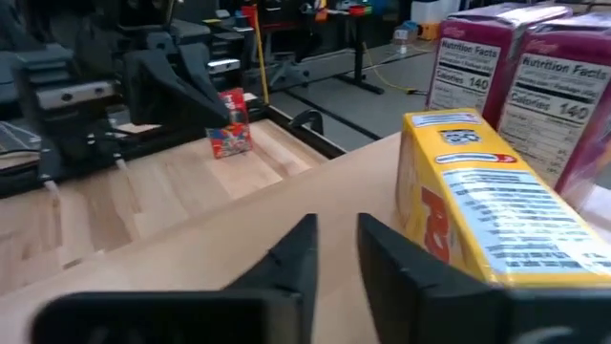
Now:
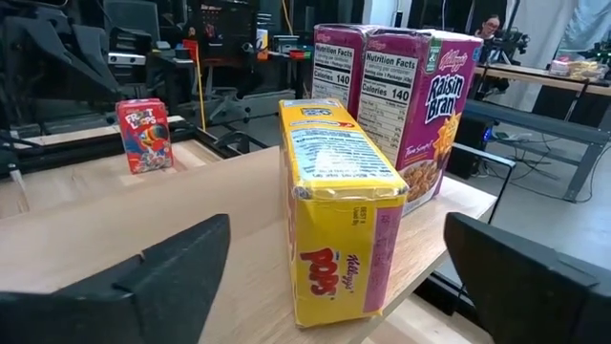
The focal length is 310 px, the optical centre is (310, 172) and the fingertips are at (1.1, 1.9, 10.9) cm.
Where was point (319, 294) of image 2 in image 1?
out of view
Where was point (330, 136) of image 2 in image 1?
[497, 184]
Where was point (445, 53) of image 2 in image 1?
out of view
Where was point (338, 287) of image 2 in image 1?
out of view
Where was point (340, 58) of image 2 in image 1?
[477, 58]
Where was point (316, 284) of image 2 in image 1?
out of view
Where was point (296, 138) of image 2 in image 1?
[454, 187]
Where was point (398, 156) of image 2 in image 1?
[558, 183]
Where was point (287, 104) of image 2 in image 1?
[418, 122]
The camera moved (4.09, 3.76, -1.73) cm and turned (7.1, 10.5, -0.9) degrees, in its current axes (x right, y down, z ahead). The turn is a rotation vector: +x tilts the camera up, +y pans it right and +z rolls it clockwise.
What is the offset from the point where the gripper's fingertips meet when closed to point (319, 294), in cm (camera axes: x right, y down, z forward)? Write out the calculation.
Match in image 1: out of view, so can't triangulate
Depth: about 12.5 cm
Right of the camera = (x - centre x) * depth / focal length = (319 - 310) * 12.5 / 310 = 0.4 cm
Down from the camera = (y - centre y) * depth / focal length = (294 - 172) * 12.5 / 310 = 4.9 cm
From the fingertips = (right, down, depth) - fingertips = (0.4, 4.9, 12.5) - (1.1, 1.9, 10.9) = (-0.7, 3.0, 1.6) cm
Between the fingers? no
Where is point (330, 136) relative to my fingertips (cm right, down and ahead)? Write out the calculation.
Match in image 1: (497, 184)
Lens distortion: small
With the camera's turn undone = (497, 184) rotated by (-7.1, -10.5, 0.9) degrees = (428, 223)
Parallax in x = 428 - 330 = 98 px
Pixels from centre = 428 - 310 = 118 px
Depth = (focal length * move right - pixels from centre * move ahead) / parallax = (310 * 4.09 - 118 * (-1.73)) / 98 = (1267.9 - (-204.14)) / 98 = 1472.04 / 98 = 15.0 cm
Right of the camera = (x - centre x) * depth / focal length = (330 - 310) * 15.0 / 310 = 1.0 cm
Down from the camera = (y - centre y) * depth / focal length = (136 - 172) * 15.0 / 310 = -1.7 cm
From the fingertips = (right, down, depth) - fingertips = (1.0, -1.7, 15.0) - (1.1, 1.9, 10.9) = (-0.1, -3.6, 4.1) cm
Between the fingers? no
